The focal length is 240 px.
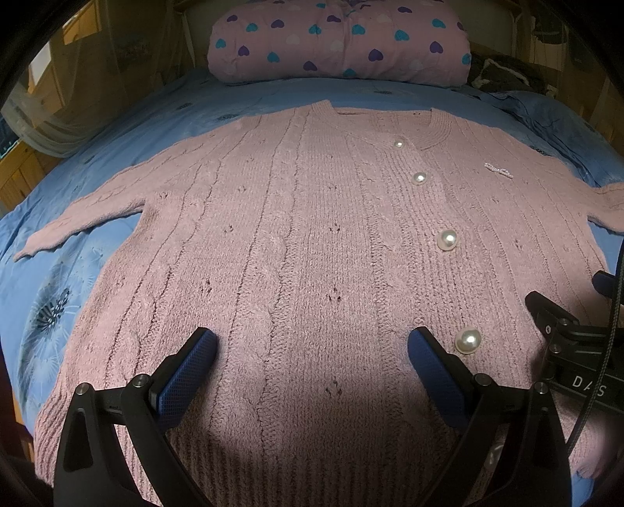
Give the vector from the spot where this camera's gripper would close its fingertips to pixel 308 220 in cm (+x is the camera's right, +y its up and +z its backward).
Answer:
(-0.1, 6.0, -1.0)

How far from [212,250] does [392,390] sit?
11.8 cm

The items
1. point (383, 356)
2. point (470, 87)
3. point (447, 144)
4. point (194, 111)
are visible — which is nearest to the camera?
point (383, 356)

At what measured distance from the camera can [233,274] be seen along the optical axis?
0.392ft

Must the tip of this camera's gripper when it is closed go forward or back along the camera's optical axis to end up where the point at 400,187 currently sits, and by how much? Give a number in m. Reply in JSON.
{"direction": "forward", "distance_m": 0.026}

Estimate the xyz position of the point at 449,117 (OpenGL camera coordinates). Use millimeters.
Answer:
(191, 200, -245)

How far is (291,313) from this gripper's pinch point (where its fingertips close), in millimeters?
30

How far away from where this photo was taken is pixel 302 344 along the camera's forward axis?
9.5 centimetres

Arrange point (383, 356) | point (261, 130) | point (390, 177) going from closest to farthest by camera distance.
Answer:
point (383, 356) → point (390, 177) → point (261, 130)

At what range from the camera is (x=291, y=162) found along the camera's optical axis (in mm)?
185

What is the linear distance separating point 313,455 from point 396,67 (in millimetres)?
784

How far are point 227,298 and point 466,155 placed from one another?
0.253 meters

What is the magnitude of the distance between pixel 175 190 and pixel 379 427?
0.216 meters

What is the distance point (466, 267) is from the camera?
110 mm

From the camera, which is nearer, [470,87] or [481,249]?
[481,249]

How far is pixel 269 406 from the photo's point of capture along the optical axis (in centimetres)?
7.9

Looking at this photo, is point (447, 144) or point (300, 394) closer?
point (300, 394)

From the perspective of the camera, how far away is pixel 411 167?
0.567 ft

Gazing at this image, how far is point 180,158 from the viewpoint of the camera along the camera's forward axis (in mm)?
219

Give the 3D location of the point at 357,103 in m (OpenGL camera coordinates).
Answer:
(0.075, 0.258, -0.322)

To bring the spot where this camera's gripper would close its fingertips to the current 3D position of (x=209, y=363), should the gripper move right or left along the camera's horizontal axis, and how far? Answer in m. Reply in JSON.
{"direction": "left", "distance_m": 0.042}

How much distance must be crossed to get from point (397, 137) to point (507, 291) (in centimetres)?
18.4

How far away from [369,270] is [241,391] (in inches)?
3.19

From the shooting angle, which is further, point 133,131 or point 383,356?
point 133,131

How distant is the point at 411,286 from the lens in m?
0.108

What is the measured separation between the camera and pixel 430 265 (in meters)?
0.114

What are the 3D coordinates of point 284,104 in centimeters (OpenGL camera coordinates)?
(-4.4, 26.5, -33.7)
